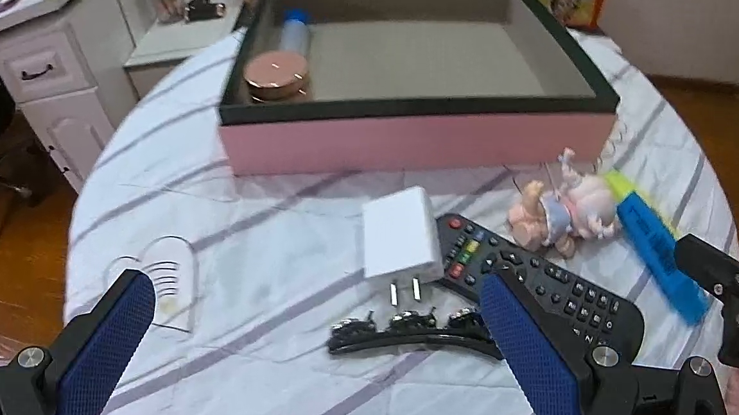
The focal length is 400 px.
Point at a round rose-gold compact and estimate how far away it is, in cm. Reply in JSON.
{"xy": [275, 76], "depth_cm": 26.1}
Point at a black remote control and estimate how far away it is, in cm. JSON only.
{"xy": [599, 317], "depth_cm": 15.9}
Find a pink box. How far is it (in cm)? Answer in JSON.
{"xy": [428, 67], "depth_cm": 34.4}
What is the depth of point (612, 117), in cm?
22.3
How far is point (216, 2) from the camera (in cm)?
105.8
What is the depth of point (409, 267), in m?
0.189
